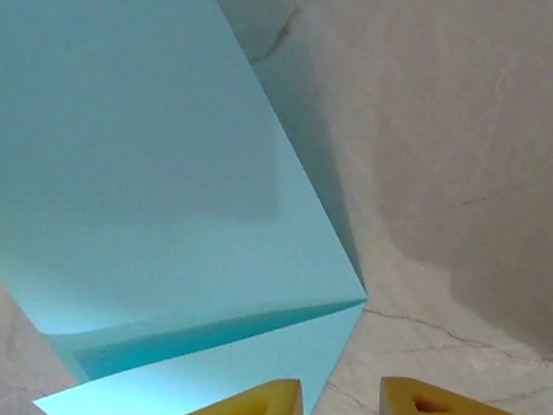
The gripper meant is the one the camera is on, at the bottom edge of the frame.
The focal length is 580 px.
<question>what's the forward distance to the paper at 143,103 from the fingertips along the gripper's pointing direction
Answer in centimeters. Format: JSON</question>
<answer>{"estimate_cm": 6.0}</answer>
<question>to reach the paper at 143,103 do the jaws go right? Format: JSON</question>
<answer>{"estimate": false}</answer>
